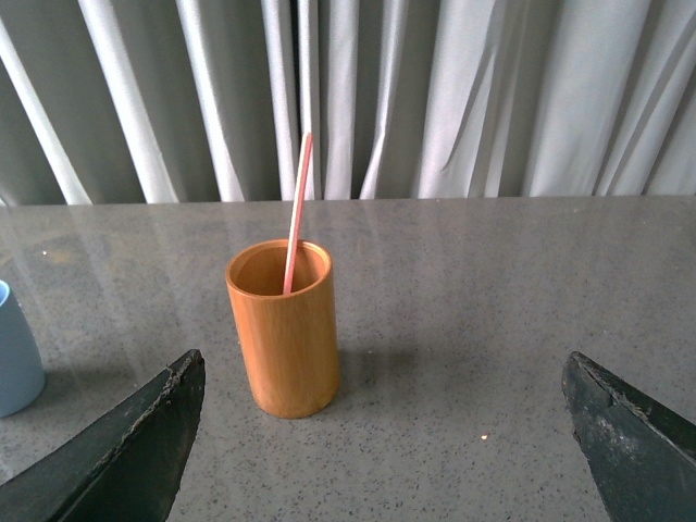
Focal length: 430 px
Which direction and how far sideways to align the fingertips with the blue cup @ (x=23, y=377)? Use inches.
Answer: left 11.3 in
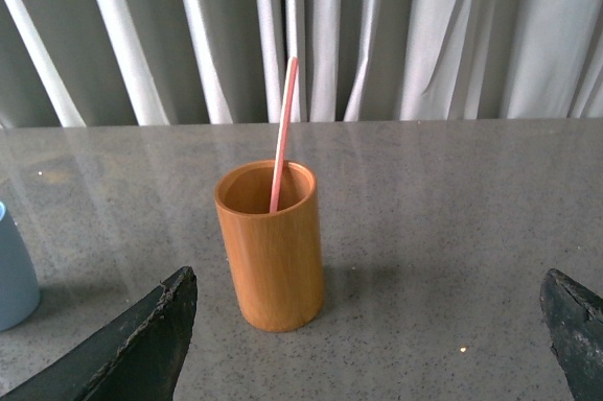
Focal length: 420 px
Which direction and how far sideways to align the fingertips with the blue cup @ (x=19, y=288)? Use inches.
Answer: left 11.4 in
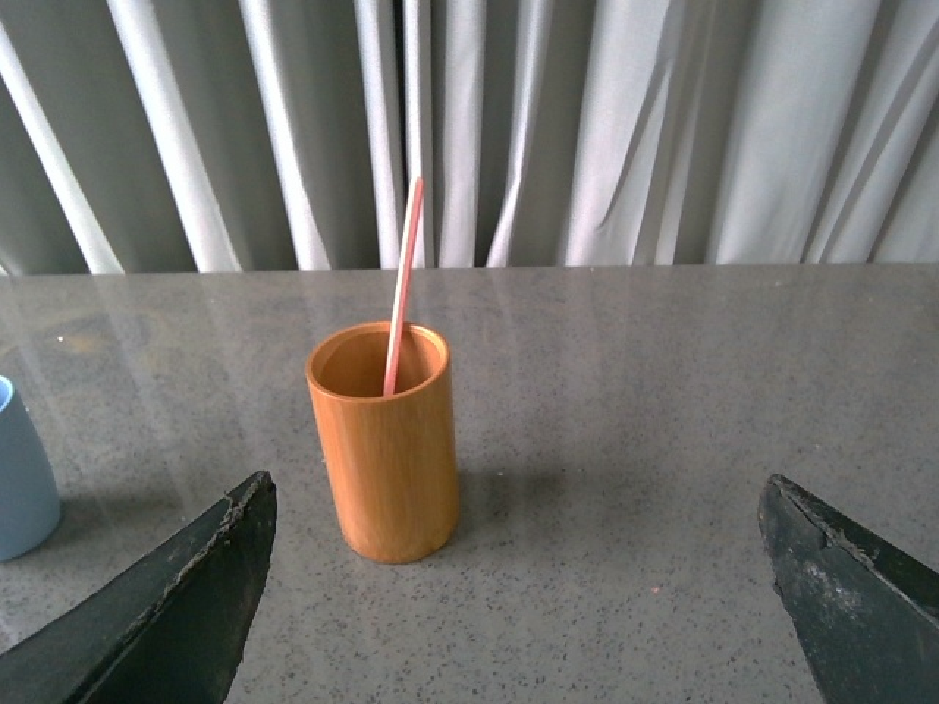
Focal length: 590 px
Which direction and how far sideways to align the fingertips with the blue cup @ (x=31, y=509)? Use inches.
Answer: left 11.3 in
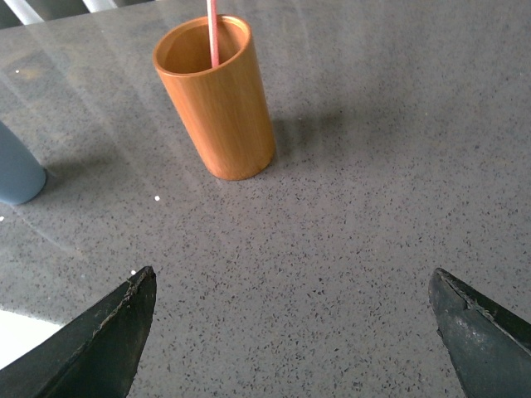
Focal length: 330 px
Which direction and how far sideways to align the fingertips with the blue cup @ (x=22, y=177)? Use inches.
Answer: left 10.7 in
